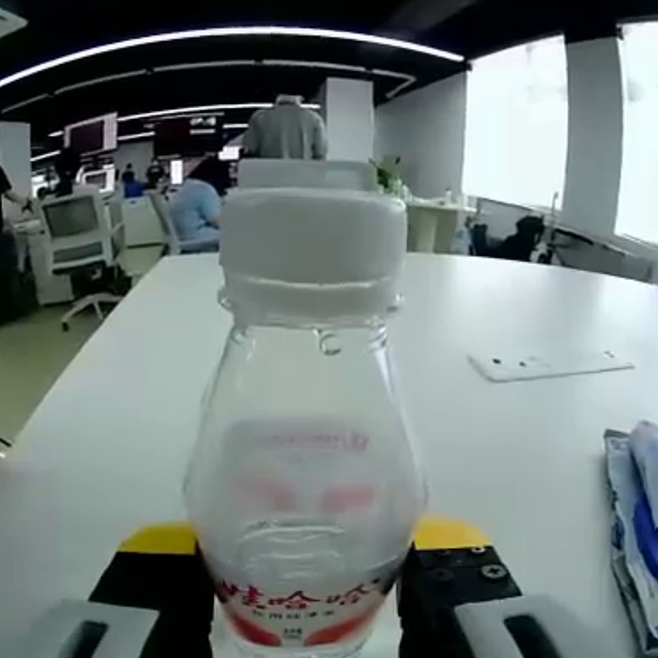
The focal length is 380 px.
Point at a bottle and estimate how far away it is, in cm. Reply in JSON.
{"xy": [305, 492], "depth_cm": 6.6}
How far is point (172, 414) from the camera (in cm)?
29.5
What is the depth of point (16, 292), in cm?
242.8
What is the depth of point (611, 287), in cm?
79.0
